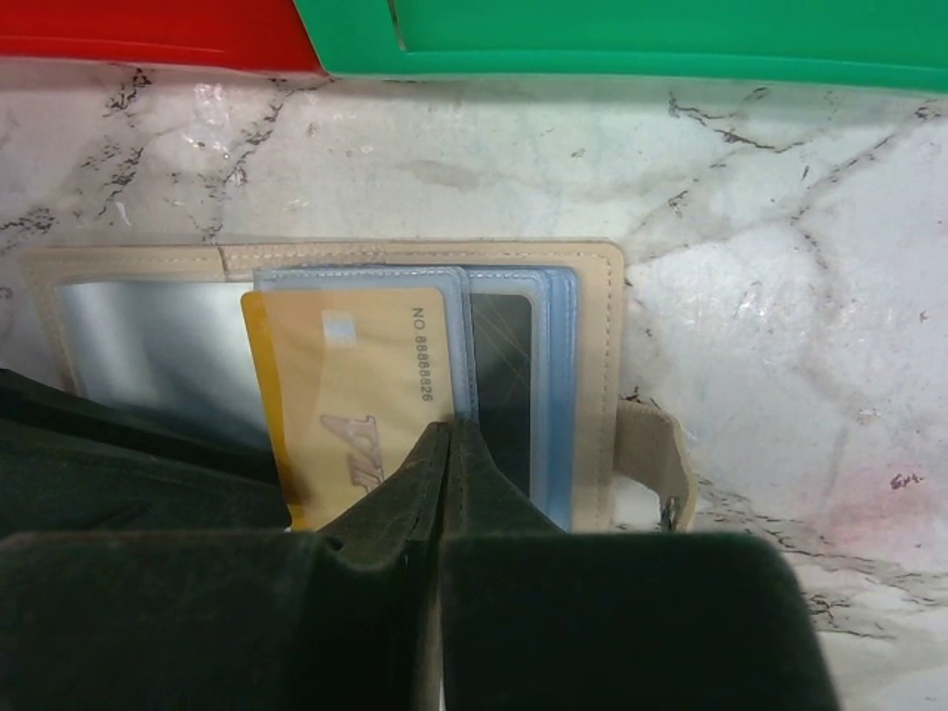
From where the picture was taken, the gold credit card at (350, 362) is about 15.0 centimetres away.
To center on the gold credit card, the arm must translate left.
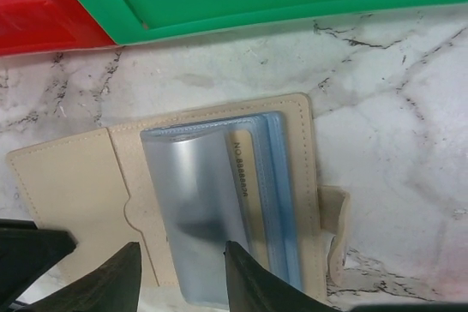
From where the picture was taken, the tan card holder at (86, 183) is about 18.9 centimetres away.
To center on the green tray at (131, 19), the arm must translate left.
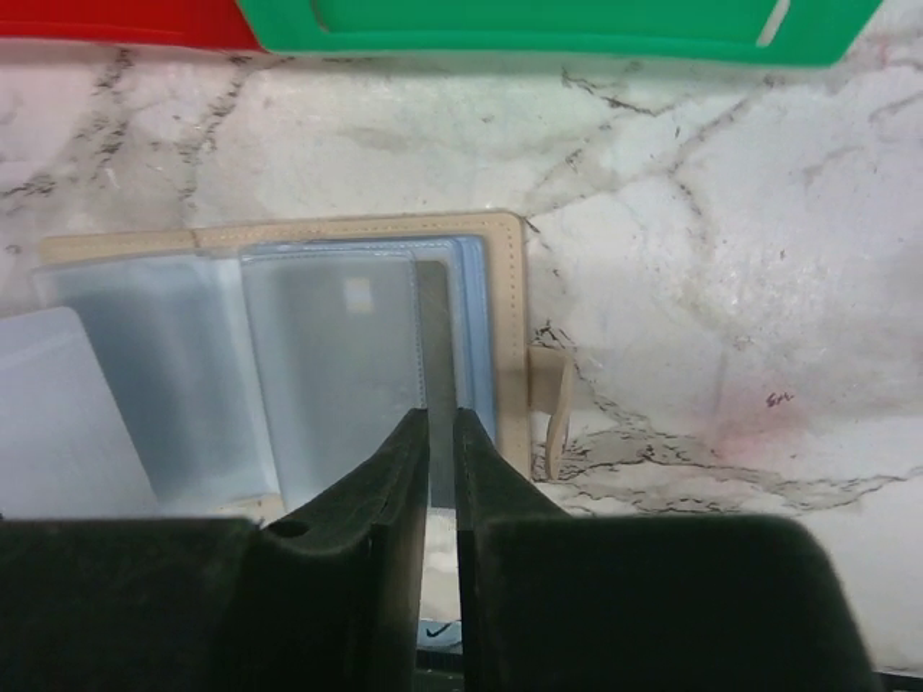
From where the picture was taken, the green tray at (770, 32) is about 10.6 centimetres away.
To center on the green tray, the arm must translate right.
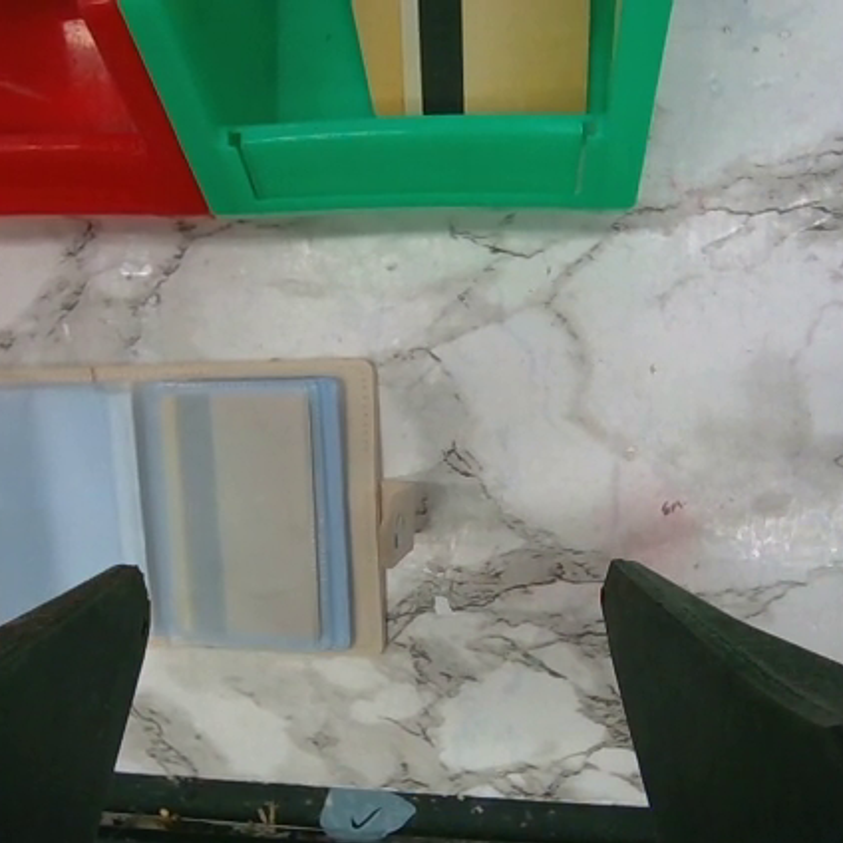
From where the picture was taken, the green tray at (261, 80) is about 22.9 centimetres away.
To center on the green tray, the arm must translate left.
